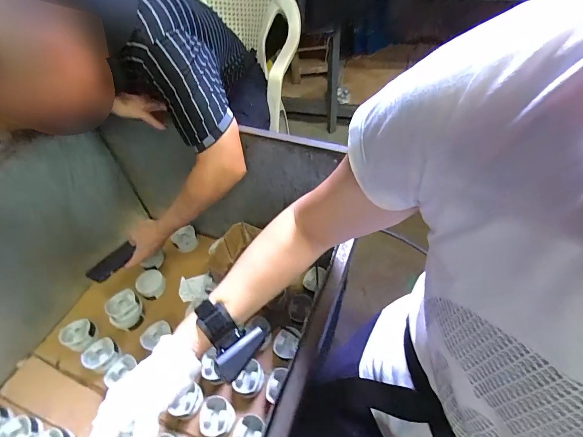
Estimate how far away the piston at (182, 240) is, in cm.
104.7
